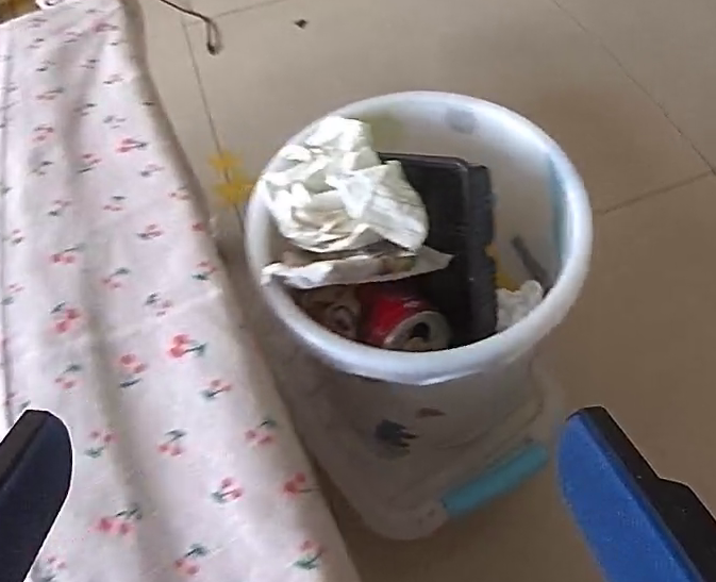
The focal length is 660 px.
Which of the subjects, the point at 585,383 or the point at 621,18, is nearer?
the point at 585,383

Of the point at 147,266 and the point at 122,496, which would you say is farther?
the point at 147,266

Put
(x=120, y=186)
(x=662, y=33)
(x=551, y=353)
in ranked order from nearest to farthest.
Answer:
(x=120, y=186) → (x=551, y=353) → (x=662, y=33)

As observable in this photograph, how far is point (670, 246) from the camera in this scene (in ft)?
2.291

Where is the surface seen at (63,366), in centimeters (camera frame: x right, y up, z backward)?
(-13.9, -3.8, -28.7)

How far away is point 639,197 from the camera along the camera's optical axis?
0.739 metres

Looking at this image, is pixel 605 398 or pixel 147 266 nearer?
pixel 147 266

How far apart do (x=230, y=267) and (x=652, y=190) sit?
1.901 feet

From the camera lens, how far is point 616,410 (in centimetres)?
59.8

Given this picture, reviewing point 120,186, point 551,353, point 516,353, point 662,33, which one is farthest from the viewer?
point 662,33

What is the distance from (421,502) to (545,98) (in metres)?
0.612

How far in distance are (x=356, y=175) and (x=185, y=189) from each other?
0.327ft

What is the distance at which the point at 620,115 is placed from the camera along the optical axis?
0.821 meters

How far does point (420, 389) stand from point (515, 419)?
15.5cm

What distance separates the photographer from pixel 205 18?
0.987 m

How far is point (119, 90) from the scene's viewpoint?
410 mm

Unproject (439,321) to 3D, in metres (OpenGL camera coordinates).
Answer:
(0.045, -0.017, -0.356)

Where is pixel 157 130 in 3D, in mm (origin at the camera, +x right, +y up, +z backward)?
(-124, 99, -385)

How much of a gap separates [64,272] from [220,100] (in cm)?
60.6

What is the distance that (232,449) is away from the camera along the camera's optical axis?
0.268m

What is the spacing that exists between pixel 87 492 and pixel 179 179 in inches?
7.29

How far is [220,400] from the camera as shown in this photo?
28.2 cm

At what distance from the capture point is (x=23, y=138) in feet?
1.241
